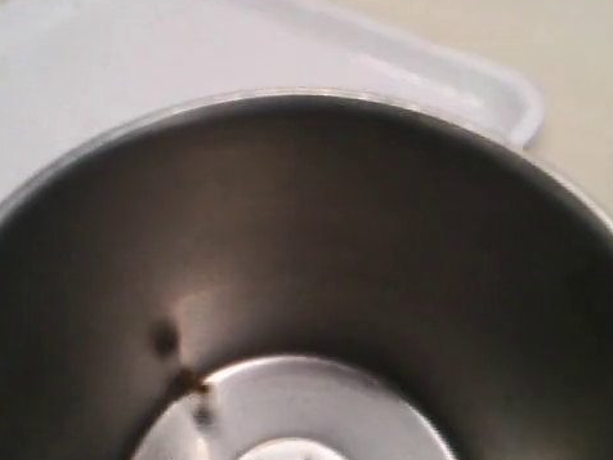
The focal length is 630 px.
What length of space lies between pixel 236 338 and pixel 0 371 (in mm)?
60

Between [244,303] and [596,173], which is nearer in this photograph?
[244,303]

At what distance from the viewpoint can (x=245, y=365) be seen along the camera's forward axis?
0.14 meters

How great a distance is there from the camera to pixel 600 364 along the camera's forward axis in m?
0.09

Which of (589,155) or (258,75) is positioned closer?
(589,155)

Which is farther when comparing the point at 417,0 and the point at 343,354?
the point at 417,0

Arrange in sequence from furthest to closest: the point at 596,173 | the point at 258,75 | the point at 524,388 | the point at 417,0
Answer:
the point at 417,0 > the point at 258,75 > the point at 596,173 > the point at 524,388

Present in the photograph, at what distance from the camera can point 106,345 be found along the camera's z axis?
114 millimetres

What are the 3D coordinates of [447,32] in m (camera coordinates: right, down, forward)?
(0.069, -0.097, 0.316)

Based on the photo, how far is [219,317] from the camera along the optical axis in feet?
0.44

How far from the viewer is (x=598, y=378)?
0.09 metres

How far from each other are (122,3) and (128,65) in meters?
0.07

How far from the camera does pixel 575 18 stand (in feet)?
1.05

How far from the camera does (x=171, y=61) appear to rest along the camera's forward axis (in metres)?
0.31

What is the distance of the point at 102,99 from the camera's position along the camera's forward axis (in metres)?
0.29

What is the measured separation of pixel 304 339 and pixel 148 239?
48mm

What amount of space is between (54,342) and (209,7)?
28.5 cm

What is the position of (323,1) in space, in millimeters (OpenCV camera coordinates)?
(9, -123, 344)

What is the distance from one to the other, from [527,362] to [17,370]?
0.260ft

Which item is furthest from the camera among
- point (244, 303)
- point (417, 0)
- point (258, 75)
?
point (417, 0)

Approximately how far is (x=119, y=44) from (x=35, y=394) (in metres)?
0.27

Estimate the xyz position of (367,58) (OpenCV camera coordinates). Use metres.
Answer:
(0.029, -0.081, 0.303)

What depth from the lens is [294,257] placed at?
12.9 cm
